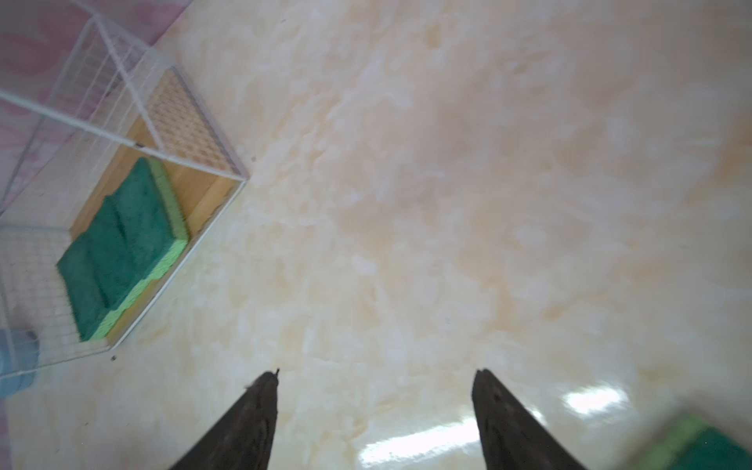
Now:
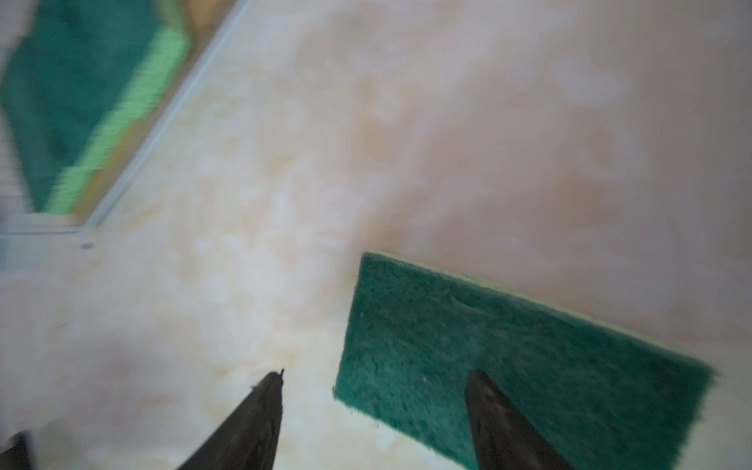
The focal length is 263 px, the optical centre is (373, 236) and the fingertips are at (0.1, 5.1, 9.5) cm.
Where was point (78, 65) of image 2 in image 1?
[123, 254]
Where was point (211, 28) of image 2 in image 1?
[200, 230]
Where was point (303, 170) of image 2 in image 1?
[254, 303]
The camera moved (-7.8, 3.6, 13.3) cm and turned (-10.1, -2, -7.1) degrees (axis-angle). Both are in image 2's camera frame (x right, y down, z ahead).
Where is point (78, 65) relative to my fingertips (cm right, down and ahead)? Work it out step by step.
Same point in image 1: (123, 254)
Lens distortion: small, but non-square pixels can throw off triangulation
Estimated depth ≈ 17.4 cm
Right of the camera ≈ -19.5 cm
Down from the camera ≈ -10.6 cm
Offset = (right, down, depth) - fingertips = (-19.5, -10.6, 17.4) - (0.1, 5.1, 9.5) = (-19.6, -15.7, 7.9) cm
Would closing now pinch that exact spot? no
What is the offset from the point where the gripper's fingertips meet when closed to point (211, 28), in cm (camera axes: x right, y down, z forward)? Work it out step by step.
Same point in image 1: (200, 230)
Lens distortion: small, but non-square pixels can throw off triangulation
Estimated depth ≈ 15.6 cm
Right of the camera ≈ -9.6 cm
Down from the camera ≈ -11.5 cm
Offset = (right, down, depth) - fingertips = (-9.6, -11.5, 15.6) - (0.1, 5.1, 9.5) = (-9.7, -16.6, 6.1) cm
Would closing now pinch that exact spot? no
